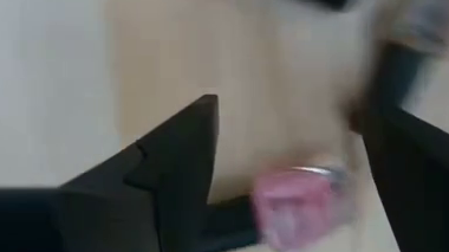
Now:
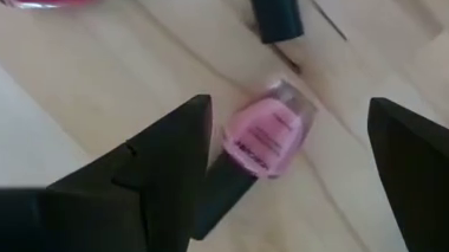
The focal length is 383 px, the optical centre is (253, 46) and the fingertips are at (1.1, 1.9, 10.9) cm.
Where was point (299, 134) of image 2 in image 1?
[332, 221]
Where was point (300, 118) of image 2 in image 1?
[338, 206]
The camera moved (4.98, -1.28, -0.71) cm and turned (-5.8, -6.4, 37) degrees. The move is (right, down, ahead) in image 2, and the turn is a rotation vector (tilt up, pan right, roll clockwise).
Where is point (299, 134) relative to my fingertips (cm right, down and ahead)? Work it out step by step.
Same point in image 1: (332, 221)
Lens distortion: small
Corrected for the turn = (332, 221) rotated by (5.8, 6.4, -37) degrees = (451, 89)
Shift in x = 451 - 299 = 152 px
Pixels from centre = 451 - 253 = 198 px
Depth = (focal length * move right - pixels from centre * move ahead) / shift = (383 * 4.98 - 198 * (-0.71)) / 152 = (1907.34 - (-140.58)) / 152 = 2047.92 / 152 = 13.5 cm
Right of the camera = (x - centre x) * depth / focal length = (299 - 253) * 13.5 / 383 = 1.6 cm
Down from the camera = (y - centre y) * depth / focal length = (134 - 46) * 13.5 / 383 = 3.1 cm
Offset = (right, down, depth) - fingertips = (1.6, 3.1, 13.5) - (1.1, 1.9, 10.9) = (0.5, 1.2, 2.6) cm
Would closing now pinch that exact spot? no
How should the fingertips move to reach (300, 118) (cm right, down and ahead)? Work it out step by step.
Same point in image 1: (338, 206)
Lens distortion: small
Corrected for the turn = (338, 206) rotated by (5.8, 6.4, -37) degrees = (448, 74)
Shift in x = 448 - 300 = 148 px
Pixels from centre = 448 - 253 = 195 px
Depth = (focal length * move right - pixels from centre * move ahead) / shift = (383 * 4.98 - 195 * (-0.71)) / 148 = (1907.34 - (-138.45)) / 148 = 2045.79 / 148 = 13.8 cm
Right of the camera = (x - centre x) * depth / focal length = (300 - 253) * 13.8 / 383 = 1.7 cm
Down from the camera = (y - centre y) * depth / focal length = (118 - 46) * 13.8 / 383 = 2.6 cm
Offset = (right, down, depth) - fingertips = (1.7, 2.6, 13.8) - (1.1, 1.9, 10.9) = (0.6, 0.7, 2.9) cm
Would closing now pinch that exact spot? no
